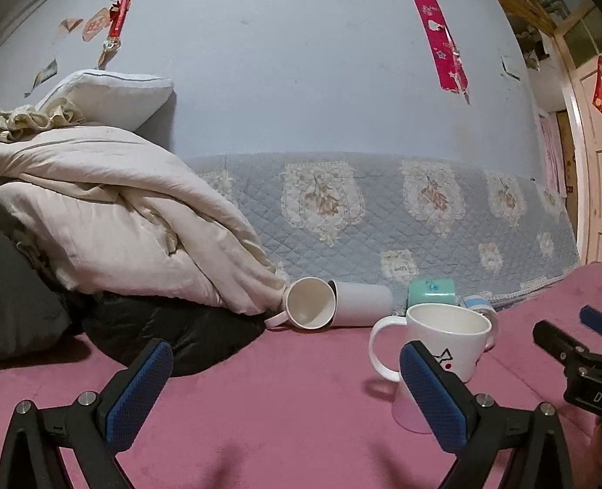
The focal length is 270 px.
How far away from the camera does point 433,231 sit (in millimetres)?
607

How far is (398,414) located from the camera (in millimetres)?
205

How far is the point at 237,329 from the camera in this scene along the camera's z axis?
0.354 m

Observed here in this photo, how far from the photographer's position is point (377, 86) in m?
0.683

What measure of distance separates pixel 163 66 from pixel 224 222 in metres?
0.676

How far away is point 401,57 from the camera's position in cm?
67.2

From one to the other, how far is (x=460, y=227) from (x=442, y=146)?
27.6cm

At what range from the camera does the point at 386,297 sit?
17.49 inches

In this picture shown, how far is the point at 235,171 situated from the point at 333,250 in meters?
0.294

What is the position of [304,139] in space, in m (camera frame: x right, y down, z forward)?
(0.013, -0.283, 0.690)

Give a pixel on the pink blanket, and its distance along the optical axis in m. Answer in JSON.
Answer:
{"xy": [286, 452], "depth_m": 0.164}

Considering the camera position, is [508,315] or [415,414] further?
[508,315]

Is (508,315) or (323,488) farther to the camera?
(508,315)

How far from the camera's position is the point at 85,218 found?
24.3 cm

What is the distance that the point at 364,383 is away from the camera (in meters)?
0.269

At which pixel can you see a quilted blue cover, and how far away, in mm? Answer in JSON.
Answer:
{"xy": [373, 216], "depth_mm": 609}

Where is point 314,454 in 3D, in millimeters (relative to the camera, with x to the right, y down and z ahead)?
(13, 162, 162)

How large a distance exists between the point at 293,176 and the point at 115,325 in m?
0.490
